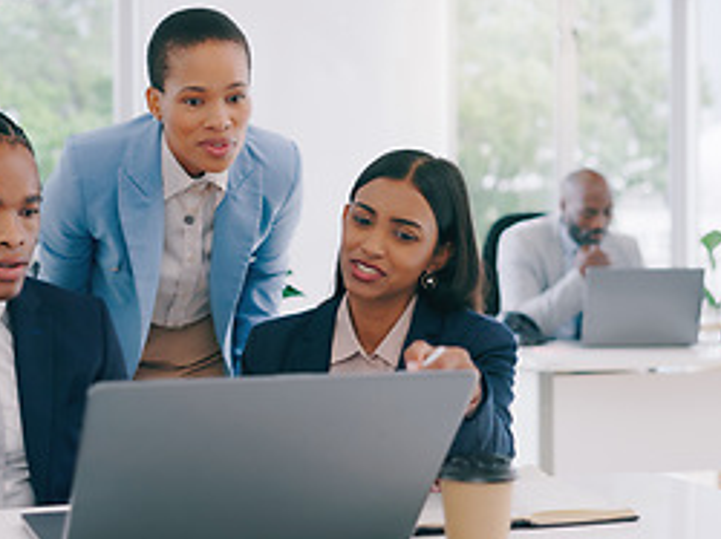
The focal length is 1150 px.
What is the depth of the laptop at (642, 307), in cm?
332.2
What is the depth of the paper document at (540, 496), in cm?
133.3
